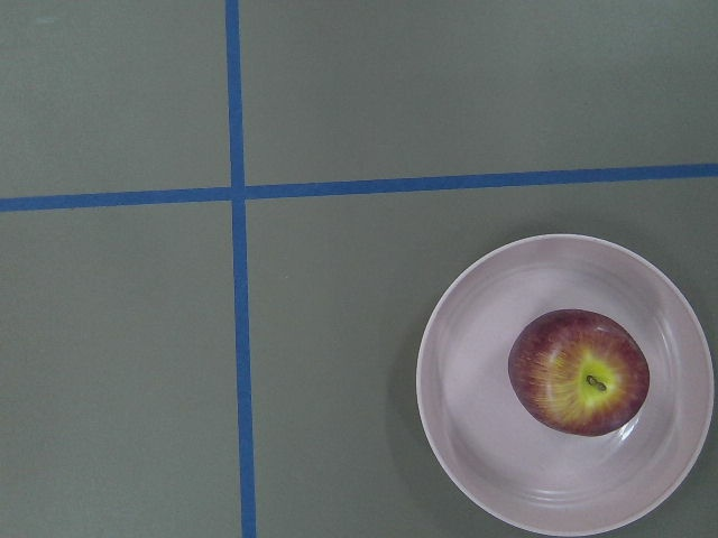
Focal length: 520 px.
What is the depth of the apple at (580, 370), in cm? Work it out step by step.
Actual size ≈ 7.4 cm
Edges: (535, 416), (623, 328)
Size in pixels = sqrt((623 - 535)^2 + (416 - 328)^2) = 124 px
Depth = focal length * actual size / size in pixels = 520 * 7.4 / 124 = 31.0 cm
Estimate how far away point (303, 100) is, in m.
0.39
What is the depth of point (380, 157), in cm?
38.9
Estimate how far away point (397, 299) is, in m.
0.38
